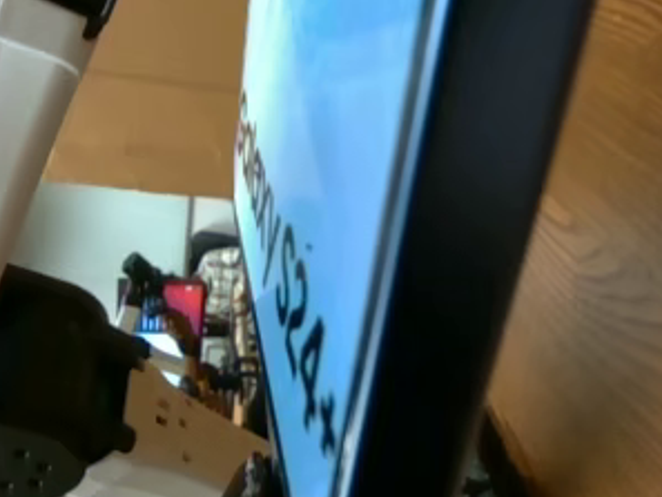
**Question:** Can you tell how far the point at (159, 217) is from the camera? Give it in inches.
**Answer:** 145.4 inches.

**Question:** camera distance: the point at (65, 322) less than the point at (576, 319)? Return a boolean.
**Answer:** True

**Question:** Who's closer to the camera, the point at (56, 386) or the point at (582, 157)?
**Answer:** The point at (56, 386).

**Question:** Find the distance between the point at (656, 493) and the point at (576, 319). Give it in inches.
**Answer:** 5.0 inches.

**Question:** If I'm looking through this camera, how far away is the point at (656, 493)? Give it in inches.
**Answer:** 15.8 inches.

**Question:** How far is the point at (170, 130) from where the picture was taken? Give it in inches.
**Answer:** 39.5 inches.

**Question:** From the point at (170, 130), how far is the point at (582, 157)? Give it in inches.
**Answer:** 25.7 inches.

